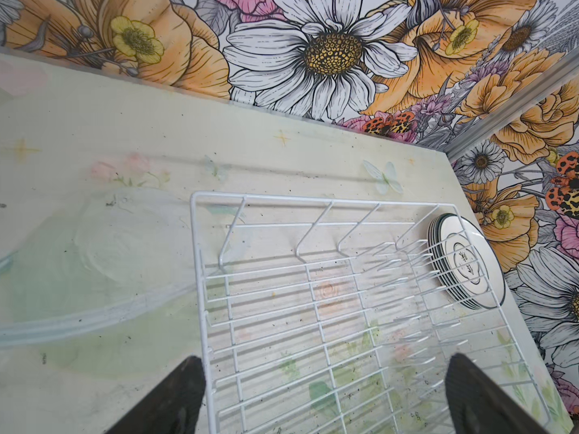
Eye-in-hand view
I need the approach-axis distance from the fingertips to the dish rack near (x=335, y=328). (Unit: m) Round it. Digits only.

0.22

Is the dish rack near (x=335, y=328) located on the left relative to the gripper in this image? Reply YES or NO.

NO.

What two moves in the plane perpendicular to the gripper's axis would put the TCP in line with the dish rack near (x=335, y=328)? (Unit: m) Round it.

0.02 right, 0.22 down

